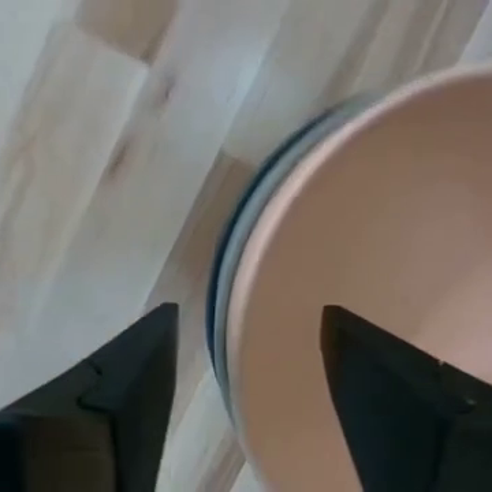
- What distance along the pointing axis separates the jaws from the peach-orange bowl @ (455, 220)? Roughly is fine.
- Approx. 8 cm.
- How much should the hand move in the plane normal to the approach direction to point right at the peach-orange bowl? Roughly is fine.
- 9 cm right and 1 cm up.
